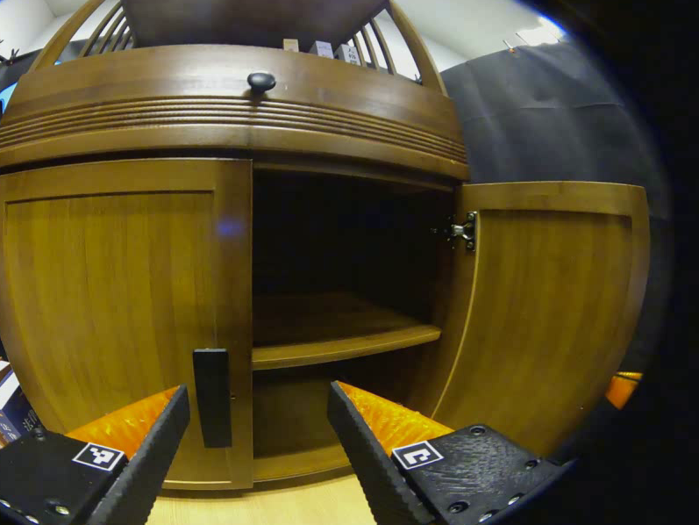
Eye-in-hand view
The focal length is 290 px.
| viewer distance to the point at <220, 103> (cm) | 18.8 |
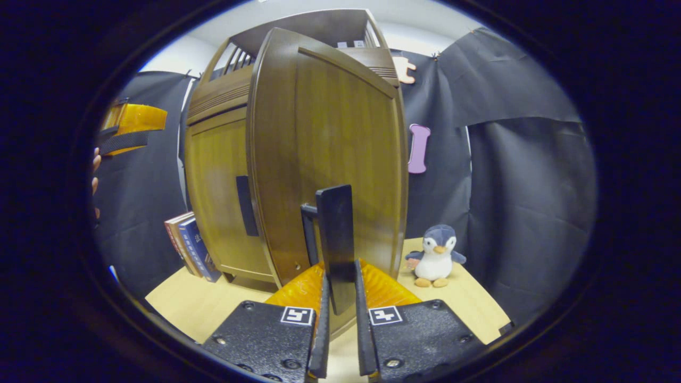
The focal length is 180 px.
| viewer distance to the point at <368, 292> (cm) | 9.5 |
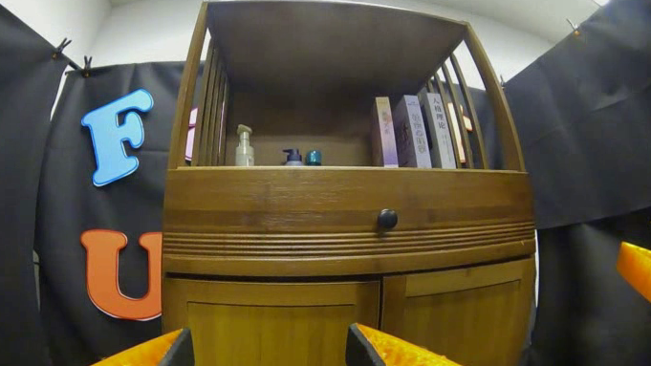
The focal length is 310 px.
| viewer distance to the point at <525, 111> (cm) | 104.3 |
